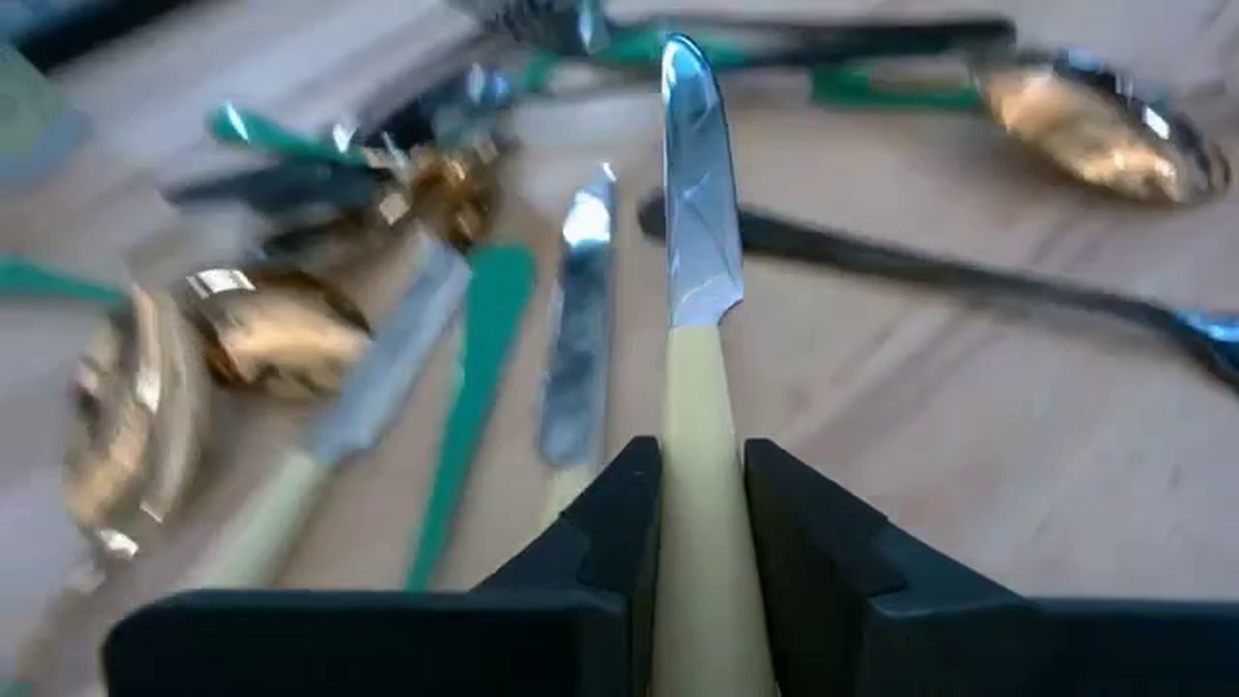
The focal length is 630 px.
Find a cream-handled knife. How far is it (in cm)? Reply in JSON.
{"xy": [574, 390], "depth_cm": 15.8}
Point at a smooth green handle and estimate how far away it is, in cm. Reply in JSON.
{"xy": [500, 287], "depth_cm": 18.2}
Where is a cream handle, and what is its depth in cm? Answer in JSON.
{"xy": [242, 560], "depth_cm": 14.6}
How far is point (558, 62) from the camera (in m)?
0.239
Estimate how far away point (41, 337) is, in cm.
20.5
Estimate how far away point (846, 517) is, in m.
0.072
